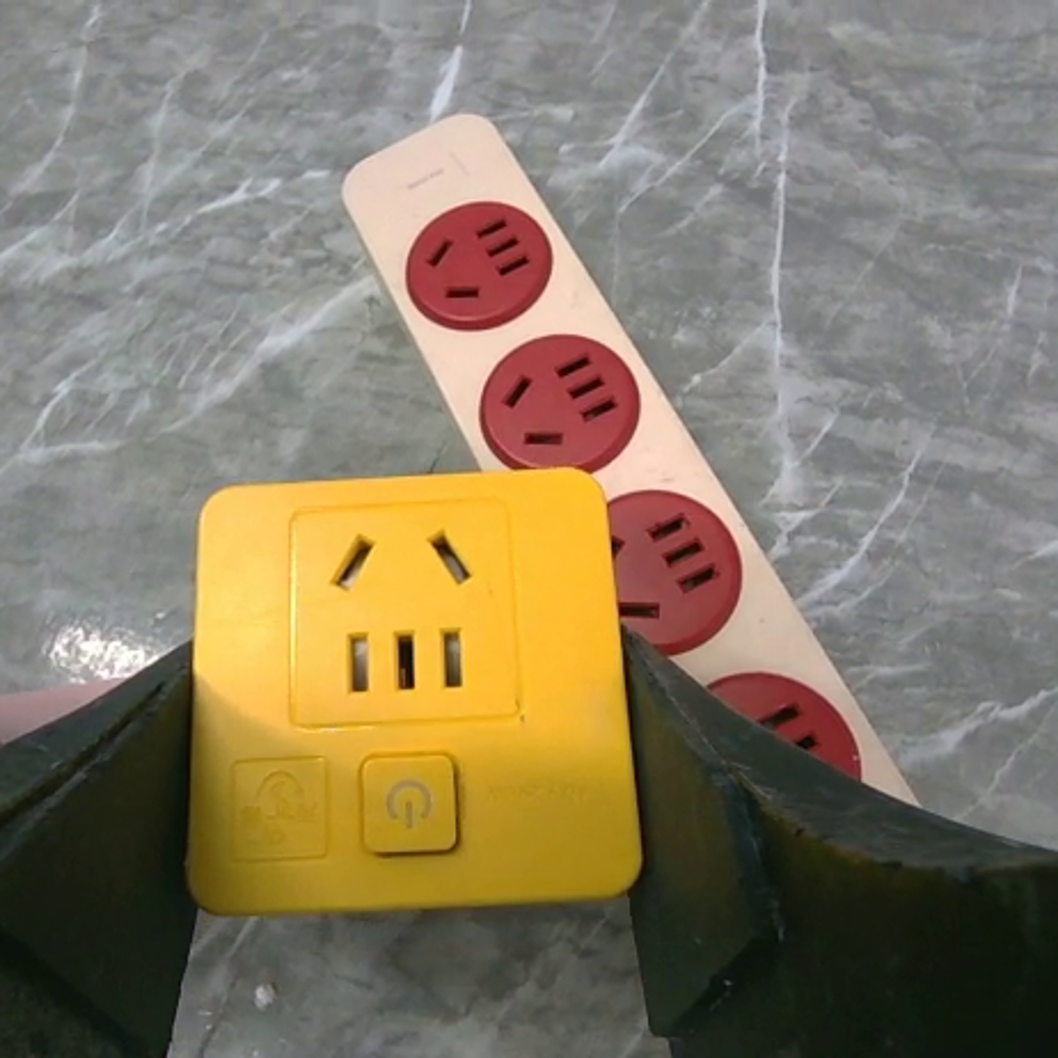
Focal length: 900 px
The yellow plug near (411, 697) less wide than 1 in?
No.

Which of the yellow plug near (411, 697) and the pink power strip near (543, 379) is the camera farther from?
The pink power strip.

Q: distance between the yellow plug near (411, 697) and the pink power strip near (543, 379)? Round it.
0.11 m.

